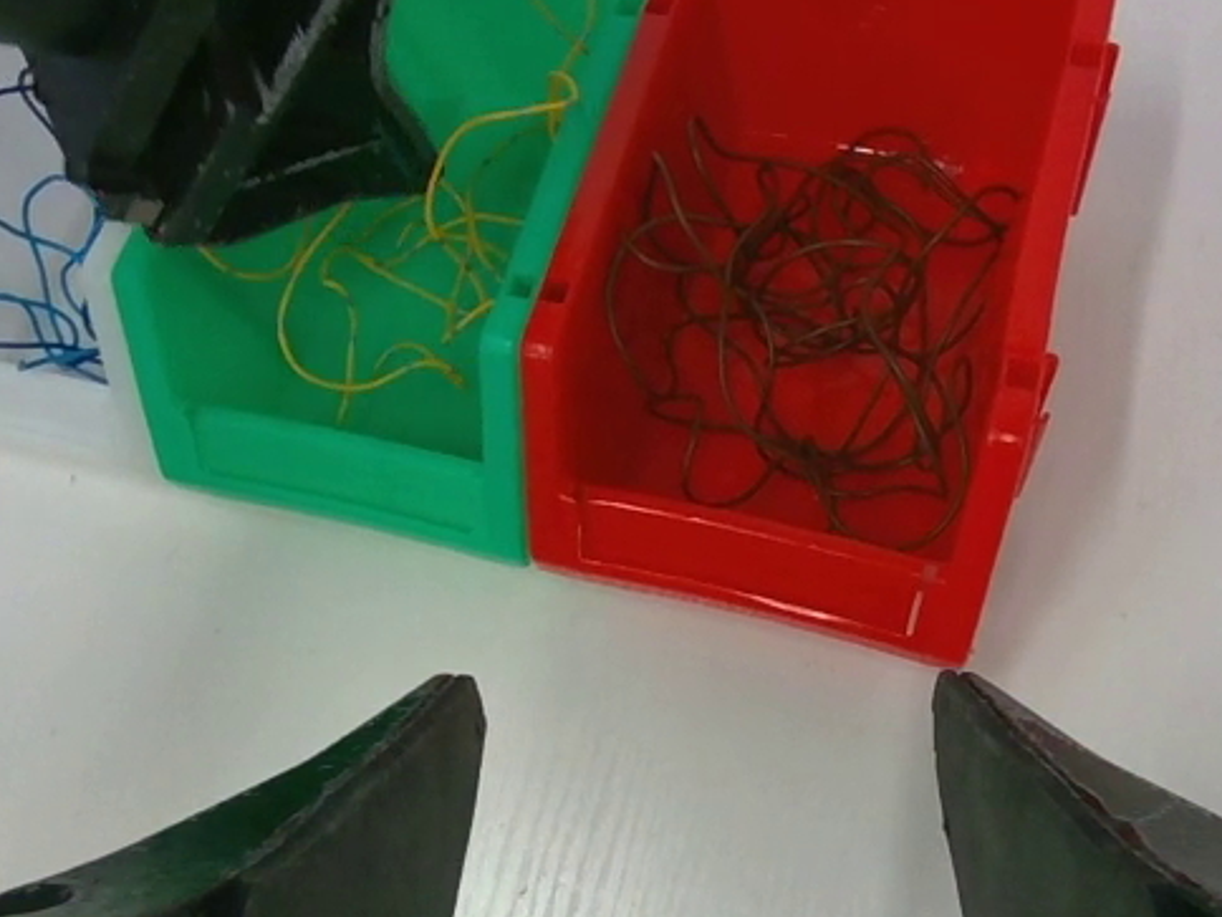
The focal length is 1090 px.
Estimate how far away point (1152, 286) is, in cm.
32.8
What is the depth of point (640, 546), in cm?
28.5
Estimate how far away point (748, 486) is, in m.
0.32
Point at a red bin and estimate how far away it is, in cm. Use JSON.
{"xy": [801, 54], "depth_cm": 31.9}
